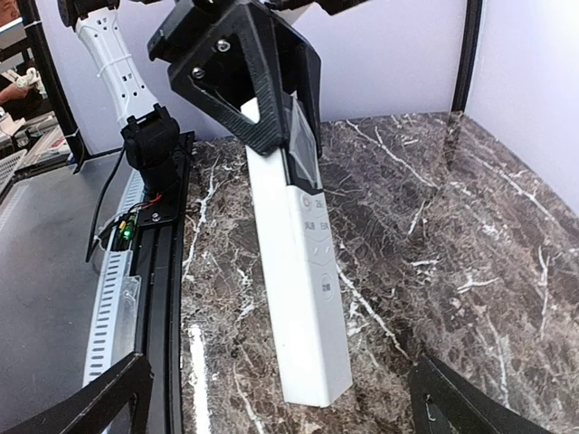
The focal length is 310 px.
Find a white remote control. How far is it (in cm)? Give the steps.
Pixel: (294, 232)
Opposite edges: (262, 260), (333, 250)
Size in the image = √((333 − 262)² + (260 − 250)²) = 72 px
Physical size ≈ 3.3 cm
Depth = focal length × physical size / size in the image = 310 × 3.3 / 72 = 14.2 cm
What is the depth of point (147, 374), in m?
0.091
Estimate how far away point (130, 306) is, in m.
0.357
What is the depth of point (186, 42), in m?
0.147
